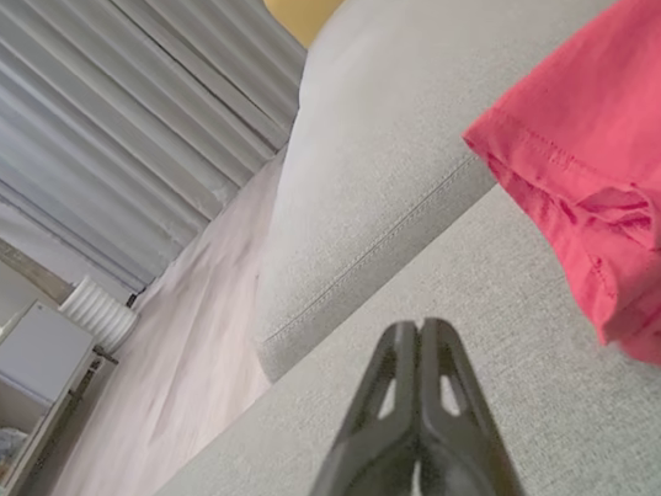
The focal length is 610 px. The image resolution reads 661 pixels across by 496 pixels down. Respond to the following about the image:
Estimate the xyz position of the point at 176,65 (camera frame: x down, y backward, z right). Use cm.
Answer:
(-100.5, -358.7, -83.8)

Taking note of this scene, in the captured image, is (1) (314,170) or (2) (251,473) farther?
(1) (314,170)

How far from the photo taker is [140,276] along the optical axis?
411.3 cm

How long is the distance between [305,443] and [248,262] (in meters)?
2.16

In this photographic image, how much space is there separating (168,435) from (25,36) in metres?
2.66

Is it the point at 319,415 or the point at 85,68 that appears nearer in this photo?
the point at 319,415

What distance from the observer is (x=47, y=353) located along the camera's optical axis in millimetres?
2842

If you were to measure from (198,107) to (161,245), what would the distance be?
91.8 cm

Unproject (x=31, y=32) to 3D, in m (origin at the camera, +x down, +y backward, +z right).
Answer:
(-1.142, -3.533, -1.578)

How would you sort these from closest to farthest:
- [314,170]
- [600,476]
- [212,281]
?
[600,476]
[314,170]
[212,281]

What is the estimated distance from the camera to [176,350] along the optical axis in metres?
2.41

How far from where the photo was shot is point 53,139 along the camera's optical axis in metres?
3.77

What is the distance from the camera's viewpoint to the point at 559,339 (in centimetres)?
22.0

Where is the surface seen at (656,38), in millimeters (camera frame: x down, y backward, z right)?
(-76, -209, 117)

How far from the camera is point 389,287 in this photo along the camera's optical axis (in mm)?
406

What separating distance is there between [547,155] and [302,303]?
432 mm

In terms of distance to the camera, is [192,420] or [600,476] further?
[192,420]

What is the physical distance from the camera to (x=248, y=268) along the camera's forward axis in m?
2.41

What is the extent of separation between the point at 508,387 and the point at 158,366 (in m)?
2.36

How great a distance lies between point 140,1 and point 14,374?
6.625 ft

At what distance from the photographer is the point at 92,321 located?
3338mm

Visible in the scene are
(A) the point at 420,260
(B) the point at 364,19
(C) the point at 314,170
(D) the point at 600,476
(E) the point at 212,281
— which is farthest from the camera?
(E) the point at 212,281

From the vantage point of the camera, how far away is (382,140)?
691 mm
